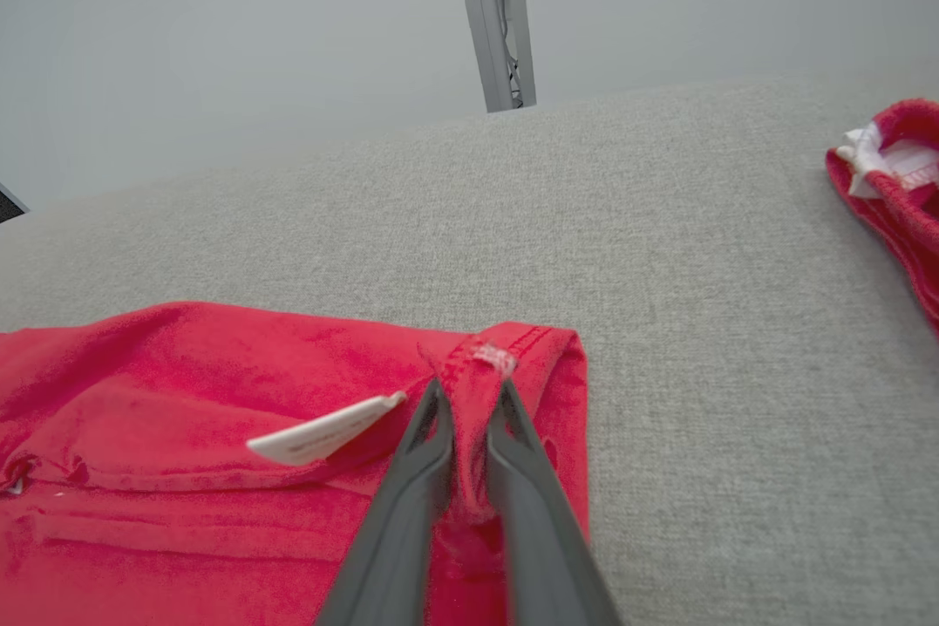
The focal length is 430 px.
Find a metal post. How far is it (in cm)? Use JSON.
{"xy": [500, 52], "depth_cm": 54.1}
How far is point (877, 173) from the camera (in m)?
0.141
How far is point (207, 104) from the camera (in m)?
0.643
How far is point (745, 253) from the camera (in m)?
0.161
